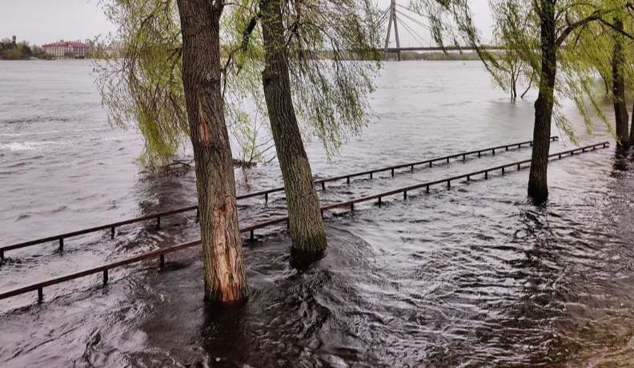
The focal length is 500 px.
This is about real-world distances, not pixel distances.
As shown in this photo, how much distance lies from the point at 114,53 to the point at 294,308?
42.7 ft

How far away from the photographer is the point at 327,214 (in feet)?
58.4

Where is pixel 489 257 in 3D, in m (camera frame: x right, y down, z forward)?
(4.77, 2.03, 13.91)

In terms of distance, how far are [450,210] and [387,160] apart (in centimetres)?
1533

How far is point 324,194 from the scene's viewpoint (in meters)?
21.9

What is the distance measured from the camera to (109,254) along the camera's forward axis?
14648mm

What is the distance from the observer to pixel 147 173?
2902 cm

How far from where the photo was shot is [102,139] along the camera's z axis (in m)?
44.5

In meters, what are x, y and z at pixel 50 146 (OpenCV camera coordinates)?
(-21.63, -3.08, 40.72)

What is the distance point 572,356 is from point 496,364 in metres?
1.32

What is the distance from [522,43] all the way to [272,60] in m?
7.03

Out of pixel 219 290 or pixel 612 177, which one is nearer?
pixel 219 290

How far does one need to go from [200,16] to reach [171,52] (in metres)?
6.95

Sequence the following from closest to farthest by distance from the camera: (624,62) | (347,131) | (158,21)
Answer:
(158,21) → (624,62) → (347,131)

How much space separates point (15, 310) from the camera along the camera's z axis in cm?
1063

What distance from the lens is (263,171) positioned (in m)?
29.9

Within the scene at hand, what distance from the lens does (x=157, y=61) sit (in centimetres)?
1512

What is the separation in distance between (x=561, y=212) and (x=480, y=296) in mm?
8742

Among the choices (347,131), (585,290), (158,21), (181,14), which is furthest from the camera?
(347,131)

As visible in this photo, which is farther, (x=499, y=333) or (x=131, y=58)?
(x=131, y=58)

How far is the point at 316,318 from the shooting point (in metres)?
10.4

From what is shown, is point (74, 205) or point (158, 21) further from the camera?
point (74, 205)

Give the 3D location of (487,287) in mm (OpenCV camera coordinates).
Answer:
(4008, 2431, 11789)
